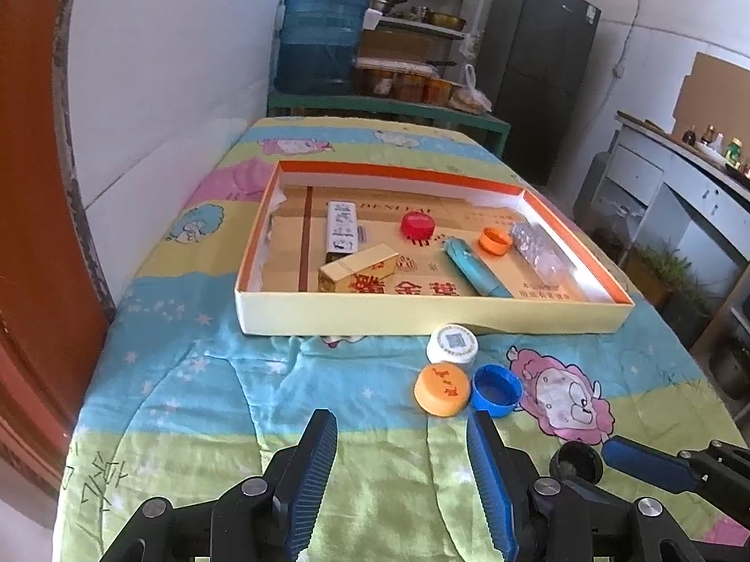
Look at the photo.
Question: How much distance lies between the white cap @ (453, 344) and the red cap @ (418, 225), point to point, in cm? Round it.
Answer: Approximately 14 cm.

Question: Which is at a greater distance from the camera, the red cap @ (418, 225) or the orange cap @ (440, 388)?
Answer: My answer is the red cap.

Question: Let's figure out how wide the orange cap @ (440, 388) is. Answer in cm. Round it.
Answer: I'd put it at 3 cm.

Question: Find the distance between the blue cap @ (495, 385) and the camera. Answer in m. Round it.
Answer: About 0.20 m from the camera.

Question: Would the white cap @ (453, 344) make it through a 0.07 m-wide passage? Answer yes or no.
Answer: Yes.

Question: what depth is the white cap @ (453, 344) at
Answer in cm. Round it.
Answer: About 21 cm from the camera.

